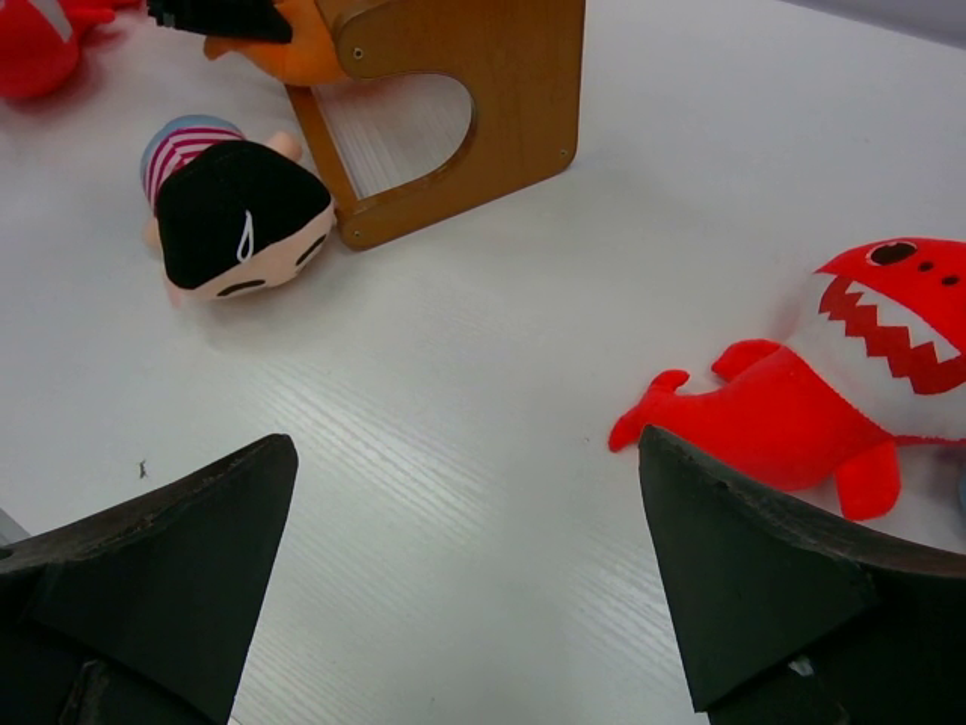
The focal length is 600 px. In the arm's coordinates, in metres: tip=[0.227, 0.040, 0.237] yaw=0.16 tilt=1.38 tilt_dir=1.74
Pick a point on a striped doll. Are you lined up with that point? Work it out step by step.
Striped doll: at (243, 218)
Where the gripper would land, going straight down: (511, 584)
Gap right in the picture ≈ -0.154 m
Gap up in the picture ≈ 0.204 m
Picture right, in the arm's axes = (cos(yaw), sin(yaw)) = (cos(0.16), sin(0.16)) = (0.987, 0.159)
Picture up, in the arm's axes = (-sin(yaw), cos(yaw)) = (-0.159, 0.987)
Move = gap right × picture right + gap up × picture up = -0.154 × (0.987, 0.159) + 0.204 × (-0.159, 0.987) = (-0.184, 0.177) m
Target = tip + move = (0.227, 0.040) + (-0.184, 0.177) = (0.043, 0.217) m
Length of the move = √((-0.184)² + 0.177²) = 0.255 m
Lined up (within 0.02 m)? 0.255 ≥ 0.02, so no
